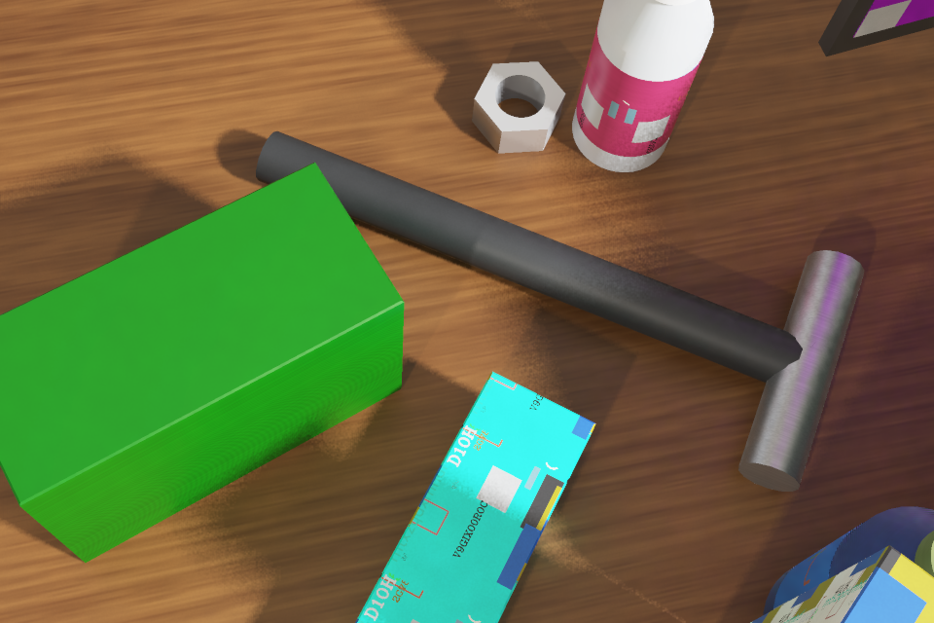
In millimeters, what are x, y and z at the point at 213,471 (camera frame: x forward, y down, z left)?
(491, 65, 104)

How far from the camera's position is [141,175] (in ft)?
1.877

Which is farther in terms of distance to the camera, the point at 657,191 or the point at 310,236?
the point at 657,191

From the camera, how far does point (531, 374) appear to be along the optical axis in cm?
54.5

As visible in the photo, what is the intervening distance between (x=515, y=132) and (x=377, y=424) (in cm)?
15.5

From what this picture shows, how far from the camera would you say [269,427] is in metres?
0.483

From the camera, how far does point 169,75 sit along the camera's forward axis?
595 mm

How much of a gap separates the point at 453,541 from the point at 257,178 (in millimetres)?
200

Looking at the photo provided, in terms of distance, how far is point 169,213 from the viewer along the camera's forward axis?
0.565 metres

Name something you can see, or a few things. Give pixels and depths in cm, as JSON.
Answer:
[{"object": "hammer", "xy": [626, 298], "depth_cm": 53.6}]

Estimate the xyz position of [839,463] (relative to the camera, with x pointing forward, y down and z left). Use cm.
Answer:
(53.7, 6.8, -16.6)

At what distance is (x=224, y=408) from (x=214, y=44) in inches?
9.46

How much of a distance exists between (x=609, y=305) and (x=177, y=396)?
0.666 ft

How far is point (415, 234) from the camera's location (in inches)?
21.61

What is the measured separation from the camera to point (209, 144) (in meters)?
0.581

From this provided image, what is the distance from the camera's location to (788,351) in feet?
1.735

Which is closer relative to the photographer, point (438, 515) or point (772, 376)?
point (438, 515)

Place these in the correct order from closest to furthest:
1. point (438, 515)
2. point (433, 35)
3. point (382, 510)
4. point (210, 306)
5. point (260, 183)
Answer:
point (210, 306) < point (438, 515) < point (382, 510) < point (260, 183) < point (433, 35)
